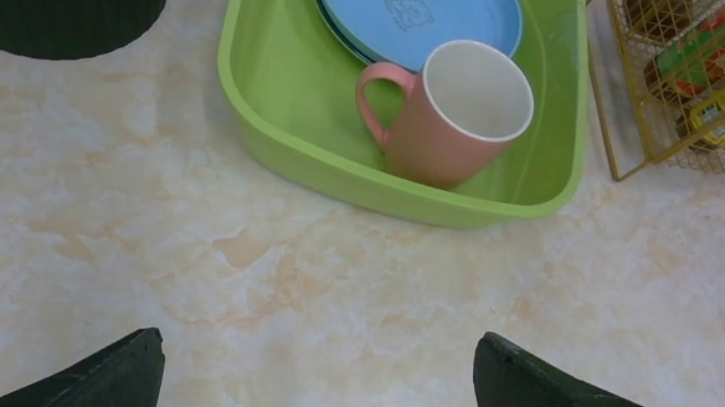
the tray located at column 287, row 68 separation from fingertips:
0.361 metres
the mug lateral offset from jaws:
0.116 metres right
the mug camera distance:
0.405 metres
range to the blue plate located at column 397, row 16 from gripper tips:
0.430 metres
